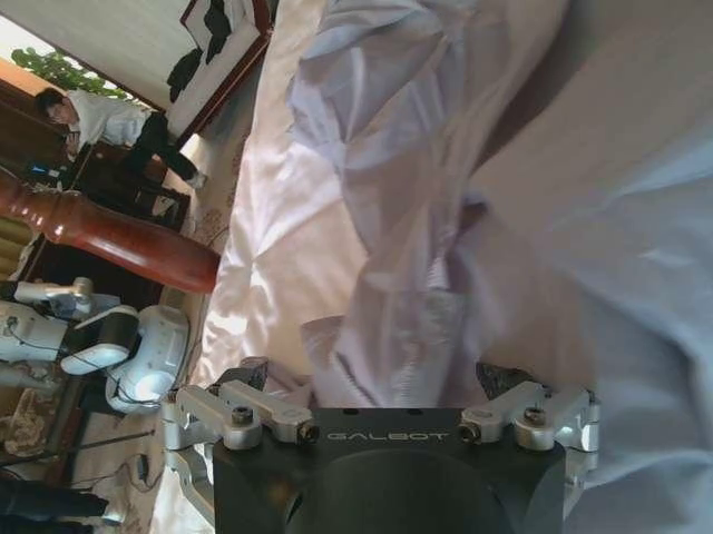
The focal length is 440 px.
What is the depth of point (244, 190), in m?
0.700
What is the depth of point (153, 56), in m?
3.711
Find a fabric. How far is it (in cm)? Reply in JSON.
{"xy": [115, 121], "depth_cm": 328.0}
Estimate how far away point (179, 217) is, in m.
3.522
